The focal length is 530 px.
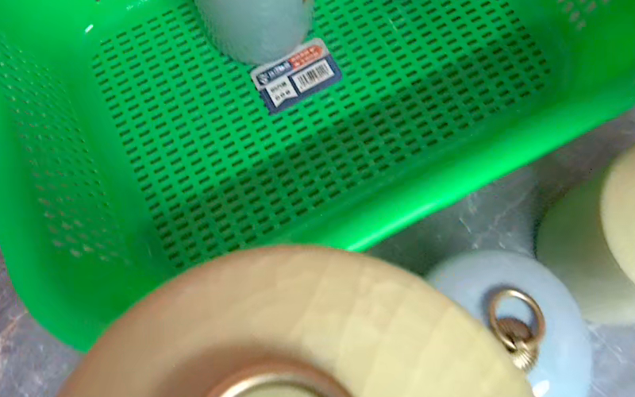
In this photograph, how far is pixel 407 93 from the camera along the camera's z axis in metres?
0.357

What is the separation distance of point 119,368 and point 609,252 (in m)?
0.238

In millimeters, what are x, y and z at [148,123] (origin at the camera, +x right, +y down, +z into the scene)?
(-113, -47, 349)

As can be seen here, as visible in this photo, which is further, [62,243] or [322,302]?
[62,243]

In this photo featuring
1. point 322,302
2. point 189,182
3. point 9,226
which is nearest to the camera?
point 322,302

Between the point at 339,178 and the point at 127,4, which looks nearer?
the point at 339,178

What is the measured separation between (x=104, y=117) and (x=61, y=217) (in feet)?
0.349

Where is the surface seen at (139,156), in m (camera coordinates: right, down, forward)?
(-0.117, -0.026, 0.344)

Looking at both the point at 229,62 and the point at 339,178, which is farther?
the point at 229,62

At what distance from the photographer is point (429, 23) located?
370 mm

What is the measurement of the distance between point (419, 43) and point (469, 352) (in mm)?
318

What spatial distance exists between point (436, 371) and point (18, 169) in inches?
9.35

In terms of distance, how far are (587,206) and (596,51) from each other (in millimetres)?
125

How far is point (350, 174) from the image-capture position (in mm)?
342

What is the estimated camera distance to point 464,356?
75mm

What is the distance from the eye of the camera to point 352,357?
7.3cm

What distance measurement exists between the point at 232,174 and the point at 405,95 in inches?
4.88

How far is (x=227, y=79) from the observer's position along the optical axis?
0.359 metres

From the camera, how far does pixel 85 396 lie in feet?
0.229

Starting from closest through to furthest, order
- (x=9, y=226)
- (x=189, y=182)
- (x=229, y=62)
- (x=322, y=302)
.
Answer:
(x=322, y=302)
(x=9, y=226)
(x=189, y=182)
(x=229, y=62)

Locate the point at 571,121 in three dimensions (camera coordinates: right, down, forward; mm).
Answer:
(115, -33, 248)

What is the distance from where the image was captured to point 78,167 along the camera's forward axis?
30.6 cm

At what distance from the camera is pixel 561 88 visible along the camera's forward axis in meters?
0.356
